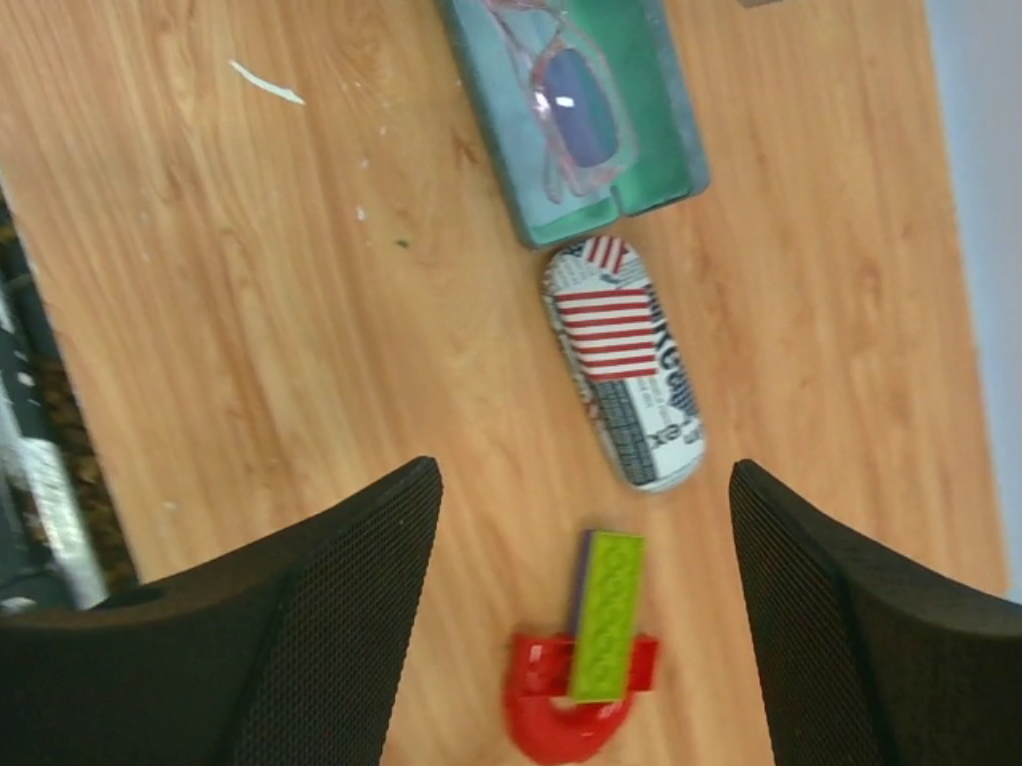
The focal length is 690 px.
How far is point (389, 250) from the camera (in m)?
0.361
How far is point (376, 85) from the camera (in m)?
0.358
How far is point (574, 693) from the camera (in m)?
0.392
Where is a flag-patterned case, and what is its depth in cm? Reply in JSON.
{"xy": [608, 319], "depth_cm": 39.8}
